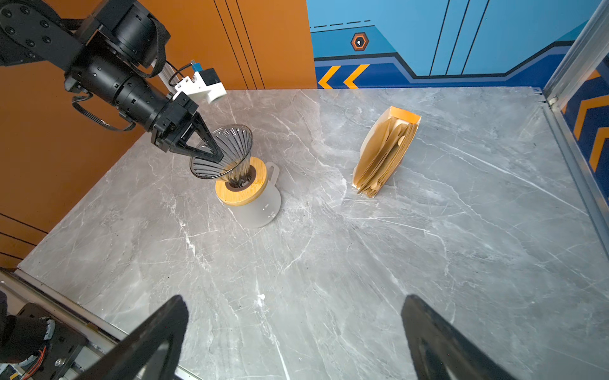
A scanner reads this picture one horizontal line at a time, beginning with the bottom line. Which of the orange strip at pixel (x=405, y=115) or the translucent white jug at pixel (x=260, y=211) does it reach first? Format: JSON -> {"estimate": "the translucent white jug"}
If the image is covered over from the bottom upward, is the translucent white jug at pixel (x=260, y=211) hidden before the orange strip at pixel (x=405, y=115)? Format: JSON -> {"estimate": "yes"}
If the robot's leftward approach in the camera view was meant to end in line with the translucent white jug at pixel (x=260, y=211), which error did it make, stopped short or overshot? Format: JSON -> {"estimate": "stopped short"}
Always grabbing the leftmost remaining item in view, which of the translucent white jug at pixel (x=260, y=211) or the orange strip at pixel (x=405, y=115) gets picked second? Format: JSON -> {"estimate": "the orange strip"}
